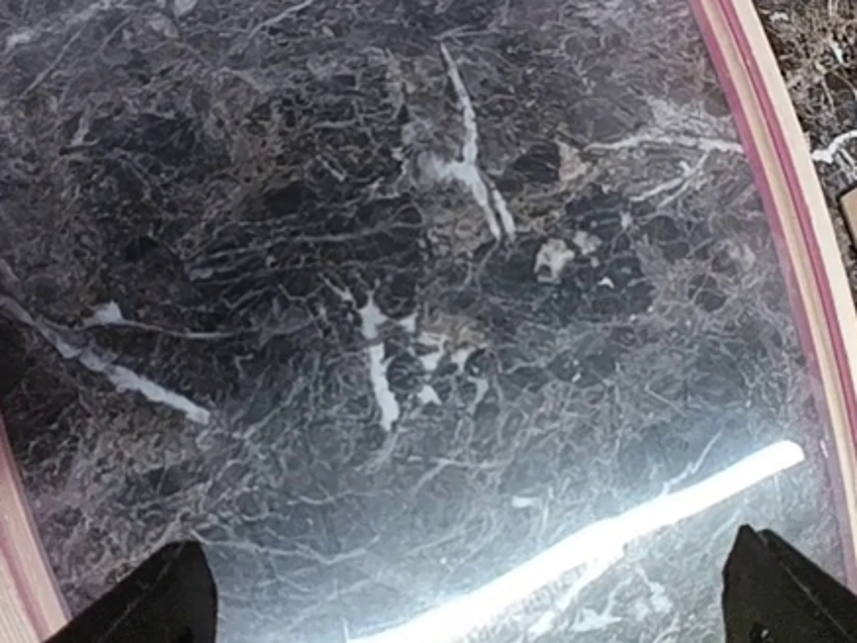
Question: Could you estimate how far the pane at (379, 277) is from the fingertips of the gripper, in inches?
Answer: That's about 4.8 in.

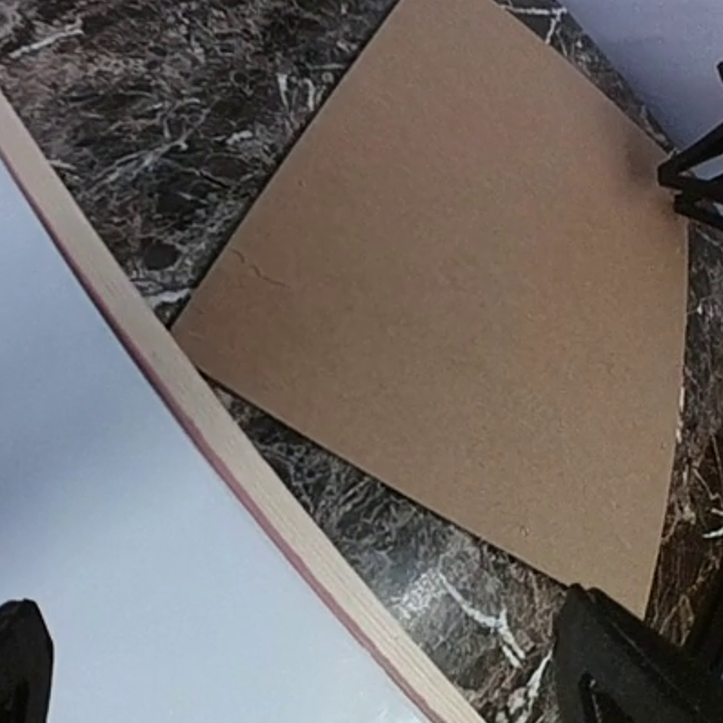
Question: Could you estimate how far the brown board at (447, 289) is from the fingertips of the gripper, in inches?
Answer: That's about 9.8 in.

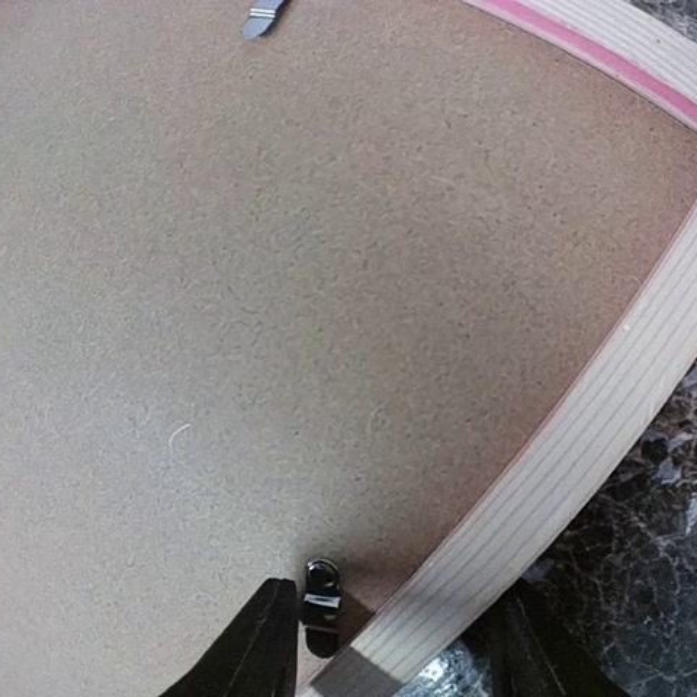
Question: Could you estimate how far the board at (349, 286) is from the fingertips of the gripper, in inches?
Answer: That's about 2.6 in.

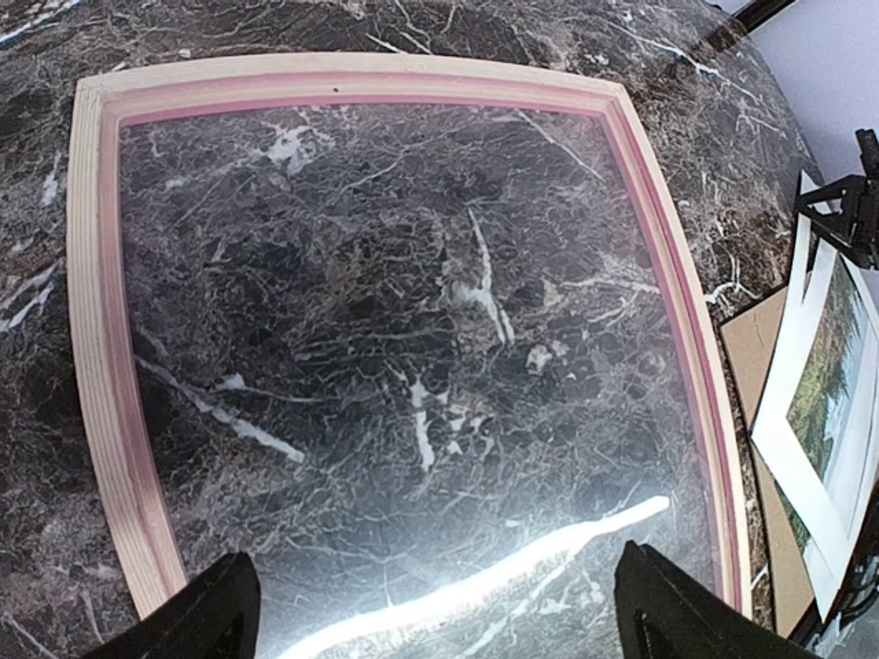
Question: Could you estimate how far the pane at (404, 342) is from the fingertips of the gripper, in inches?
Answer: That's about 5.0 in.

